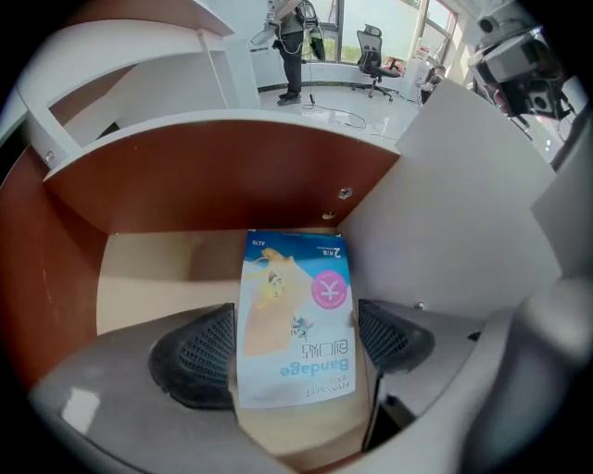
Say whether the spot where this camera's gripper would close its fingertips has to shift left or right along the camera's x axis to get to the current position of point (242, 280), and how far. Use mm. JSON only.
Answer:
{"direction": "left", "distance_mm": 48}

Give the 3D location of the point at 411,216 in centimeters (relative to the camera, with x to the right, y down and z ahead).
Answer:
(6.8, -1.1, 7.1)

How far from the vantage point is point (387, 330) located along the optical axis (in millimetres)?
51

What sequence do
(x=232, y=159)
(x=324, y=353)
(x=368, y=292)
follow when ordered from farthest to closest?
(x=368, y=292) > (x=324, y=353) > (x=232, y=159)

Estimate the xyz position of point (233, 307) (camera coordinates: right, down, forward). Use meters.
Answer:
(-0.048, 0.053, 0.089)

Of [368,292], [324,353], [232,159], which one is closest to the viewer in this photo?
[232,159]

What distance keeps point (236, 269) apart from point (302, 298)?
0.192 ft

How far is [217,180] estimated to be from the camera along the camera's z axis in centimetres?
7.1

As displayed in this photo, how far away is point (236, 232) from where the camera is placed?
12.2 cm

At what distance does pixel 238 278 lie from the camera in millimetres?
107

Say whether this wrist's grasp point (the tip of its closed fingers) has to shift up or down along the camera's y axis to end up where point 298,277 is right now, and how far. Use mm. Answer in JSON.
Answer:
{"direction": "up", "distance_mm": 20}

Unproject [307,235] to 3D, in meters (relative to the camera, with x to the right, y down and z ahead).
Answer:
(0.008, 0.001, 0.123)

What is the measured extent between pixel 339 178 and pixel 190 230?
0.14 m

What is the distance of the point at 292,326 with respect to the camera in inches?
3.45

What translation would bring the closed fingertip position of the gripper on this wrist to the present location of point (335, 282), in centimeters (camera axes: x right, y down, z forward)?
(2.3, -1.3, 0.0)

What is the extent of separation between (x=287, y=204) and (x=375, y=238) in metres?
0.07

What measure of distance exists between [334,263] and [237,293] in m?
0.08

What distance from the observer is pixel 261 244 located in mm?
110

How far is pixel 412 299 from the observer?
68 millimetres

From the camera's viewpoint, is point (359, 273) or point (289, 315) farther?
point (359, 273)

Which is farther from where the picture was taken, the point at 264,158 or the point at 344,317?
the point at 344,317

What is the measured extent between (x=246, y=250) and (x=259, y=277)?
0.078 feet

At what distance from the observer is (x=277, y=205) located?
105 mm

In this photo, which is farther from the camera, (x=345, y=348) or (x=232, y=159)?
(x=345, y=348)

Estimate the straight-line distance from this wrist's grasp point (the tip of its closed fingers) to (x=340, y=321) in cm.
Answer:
3.2

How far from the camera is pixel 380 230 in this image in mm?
96

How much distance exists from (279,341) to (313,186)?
0.354 ft
